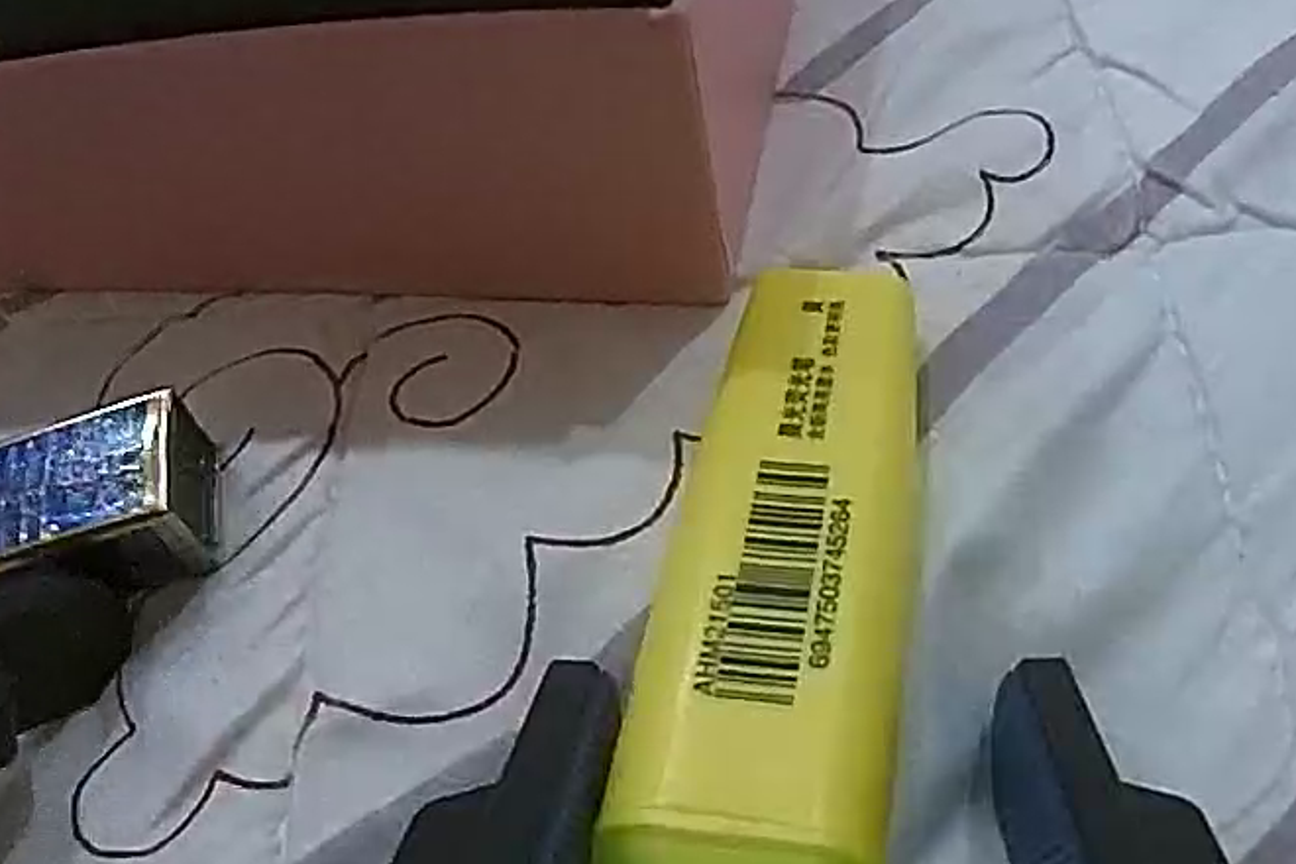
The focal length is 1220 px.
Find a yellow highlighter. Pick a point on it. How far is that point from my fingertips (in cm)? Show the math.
Where the fingertips would meet: pixel (806, 731), depth ≈ 12.9 cm
Yellow highlighter: pixel (741, 845), depth ≈ 9.6 cm
Ahead = object depth - fingertip depth = 9.6 - 12.9 = -3.3 cm
Right of the fingertips ≈ -0.6 cm
Down from the fingertips ≈ 0.1 cm
Total distance = sqrt(ahead^2 + right^2 + down^2) = sqrt((-3.3)^2 + (-0.6)^2 + 0.1^2) = 3.4 cm
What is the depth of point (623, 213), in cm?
14.7
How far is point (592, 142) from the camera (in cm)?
14.0
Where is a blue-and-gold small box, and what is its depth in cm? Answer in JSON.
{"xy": [108, 489], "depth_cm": 13.0}
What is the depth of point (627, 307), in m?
0.158
